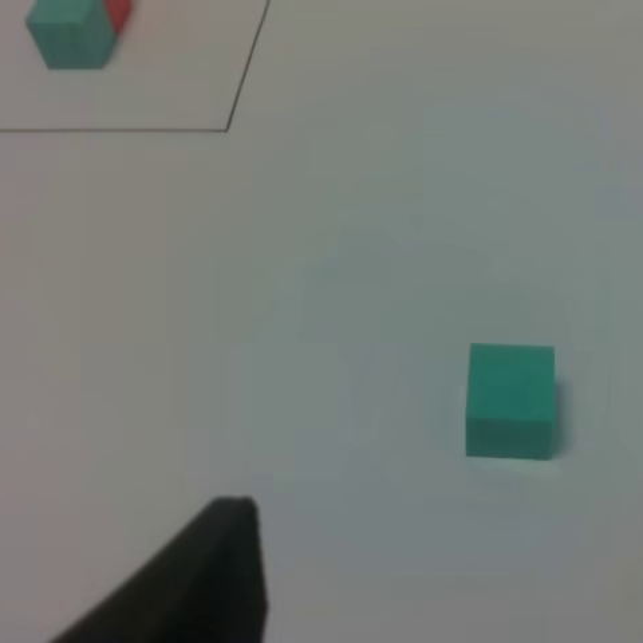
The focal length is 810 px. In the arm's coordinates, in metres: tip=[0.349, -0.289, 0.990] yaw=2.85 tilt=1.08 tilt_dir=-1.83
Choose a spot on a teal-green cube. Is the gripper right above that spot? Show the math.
Teal-green cube: pixel (511, 403)
Going straight down, the gripper lands: below the picture
Offset right in the picture ≈ 0.032 m
Offset up in the picture ≈ 0.150 m
Picture right, in the arm's axes = (cos(yaw), sin(yaw)) = (cos(2.85), sin(2.85)) = (-0.958, 0.287)
Picture up, in the arm's axes = (-sin(yaw), cos(yaw)) = (-0.287, -0.958)
Move = offset right · picture right + offset up · picture up = 0.032 · (-0.958, 0.287) + 0.150 · (-0.287, -0.958) = (-0.074, -0.135) m
Target = tip + move = (0.349, -0.289) + (-0.074, -0.135) = (0.275, -0.424) m
Length of the move = √((-0.074)² + (-0.135)²) = 0.154 m
Lined up (within 0.02 m)? 0.154 ≥ 0.02, so no
